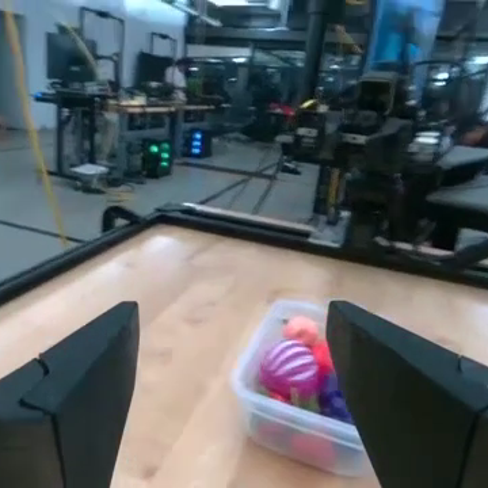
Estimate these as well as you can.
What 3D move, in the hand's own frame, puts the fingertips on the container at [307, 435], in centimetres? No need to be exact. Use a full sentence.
You'd move 6 cm to the right, 17 cm down and 14 cm forward.
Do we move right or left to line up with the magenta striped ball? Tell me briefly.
That's right.
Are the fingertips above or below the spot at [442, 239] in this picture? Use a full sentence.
In the picture, the fingertips are below the spot at [442, 239].
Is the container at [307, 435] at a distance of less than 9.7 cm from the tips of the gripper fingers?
no
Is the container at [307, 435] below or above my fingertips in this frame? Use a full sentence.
In the frame, the container at [307, 435] is below the fingertips.
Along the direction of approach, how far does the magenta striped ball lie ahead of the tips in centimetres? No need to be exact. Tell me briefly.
Something like 20 cm.
